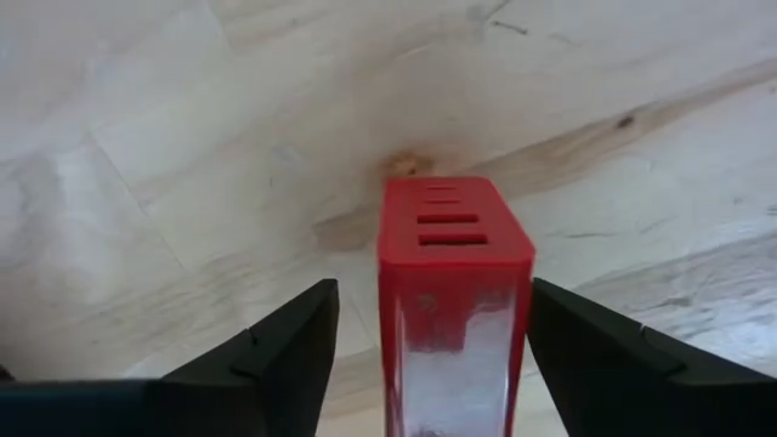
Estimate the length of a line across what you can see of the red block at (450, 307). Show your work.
True span ≈ 2.8 cm
Edges: (380, 307), (528, 307)
Span in the image = 528 − 380 = 148 px
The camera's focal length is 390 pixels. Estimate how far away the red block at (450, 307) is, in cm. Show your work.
Depth = focal length × true span ÷ span in the image = 390 × 2.8 ÷ 148 = 7.4 cm
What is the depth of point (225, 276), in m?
0.128
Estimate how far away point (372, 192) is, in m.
0.113
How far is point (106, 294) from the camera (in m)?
0.132
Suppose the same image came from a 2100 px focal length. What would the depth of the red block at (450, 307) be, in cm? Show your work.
Depth = focal length × true span ÷ span in the image = 2100 × 2.8 ÷ 148 = 39.7 cm
